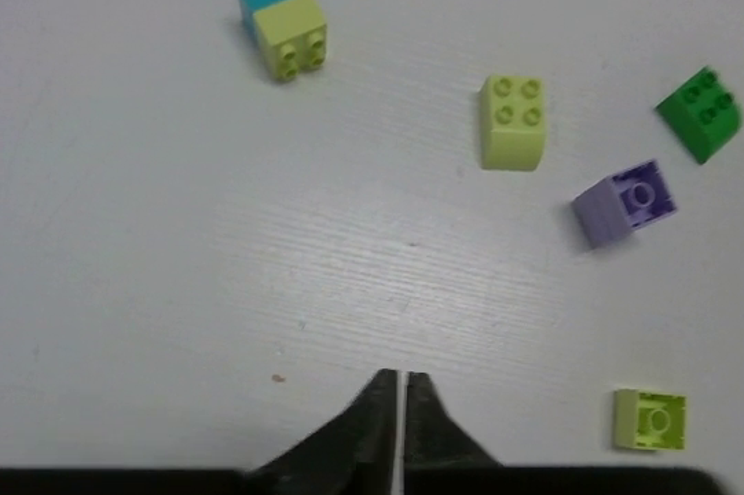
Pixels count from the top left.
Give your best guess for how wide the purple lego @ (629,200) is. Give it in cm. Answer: about 3.1 cm
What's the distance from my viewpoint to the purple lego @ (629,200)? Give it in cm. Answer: about 28.5 cm
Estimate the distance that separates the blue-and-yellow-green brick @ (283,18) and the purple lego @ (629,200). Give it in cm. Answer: about 19.8 cm
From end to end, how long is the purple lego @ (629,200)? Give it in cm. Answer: about 4.7 cm
